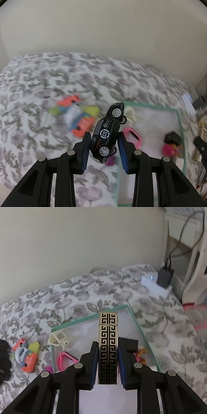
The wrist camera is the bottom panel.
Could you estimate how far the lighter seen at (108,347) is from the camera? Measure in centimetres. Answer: 10.7 centimetres
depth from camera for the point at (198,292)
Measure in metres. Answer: 0.291 metres
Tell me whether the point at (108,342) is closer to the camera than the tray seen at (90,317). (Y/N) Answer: Y
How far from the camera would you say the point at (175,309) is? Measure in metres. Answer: 0.311 metres
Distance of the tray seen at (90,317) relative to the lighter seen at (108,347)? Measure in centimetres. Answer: 20.7 centimetres
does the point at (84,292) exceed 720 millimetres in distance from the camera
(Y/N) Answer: N
